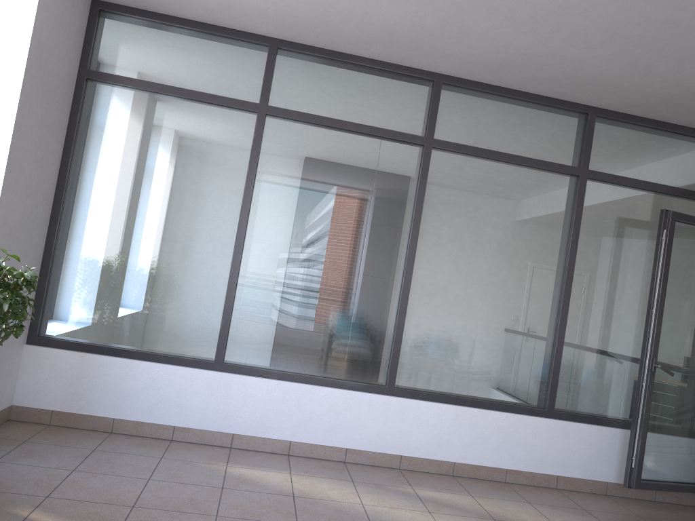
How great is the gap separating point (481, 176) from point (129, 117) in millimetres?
2568

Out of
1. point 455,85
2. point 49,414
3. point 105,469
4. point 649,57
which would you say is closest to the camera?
point 105,469

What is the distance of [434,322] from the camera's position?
443 centimetres

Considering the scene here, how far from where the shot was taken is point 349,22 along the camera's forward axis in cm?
387

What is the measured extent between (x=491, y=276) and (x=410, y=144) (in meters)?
1.15

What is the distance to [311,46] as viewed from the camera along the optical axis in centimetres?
434

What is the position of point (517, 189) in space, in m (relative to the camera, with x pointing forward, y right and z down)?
(4.55, 1.28, -0.54)

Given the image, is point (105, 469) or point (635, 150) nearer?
point (105, 469)

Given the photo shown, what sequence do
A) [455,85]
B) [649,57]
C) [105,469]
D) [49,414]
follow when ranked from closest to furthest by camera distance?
1. [105,469]
2. [649,57]
3. [49,414]
4. [455,85]

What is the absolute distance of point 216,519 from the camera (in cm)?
291

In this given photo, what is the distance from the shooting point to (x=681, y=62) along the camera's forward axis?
3677 mm

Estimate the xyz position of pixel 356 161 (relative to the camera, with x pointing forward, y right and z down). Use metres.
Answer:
(4.39, 0.07, -0.72)

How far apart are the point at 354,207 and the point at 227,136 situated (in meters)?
1.03

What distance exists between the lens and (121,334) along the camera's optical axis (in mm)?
4127

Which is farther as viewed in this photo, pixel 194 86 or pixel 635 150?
pixel 635 150

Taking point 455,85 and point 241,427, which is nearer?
point 241,427

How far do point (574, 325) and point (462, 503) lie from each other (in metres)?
1.64

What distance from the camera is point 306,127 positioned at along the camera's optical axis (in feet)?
14.3

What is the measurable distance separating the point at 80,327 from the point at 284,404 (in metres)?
1.49

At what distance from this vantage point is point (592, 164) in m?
4.64

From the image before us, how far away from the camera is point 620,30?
134 inches

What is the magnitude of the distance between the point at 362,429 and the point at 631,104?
3098mm

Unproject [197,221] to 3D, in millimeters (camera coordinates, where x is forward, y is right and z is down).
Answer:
(4222, -1050, -274)
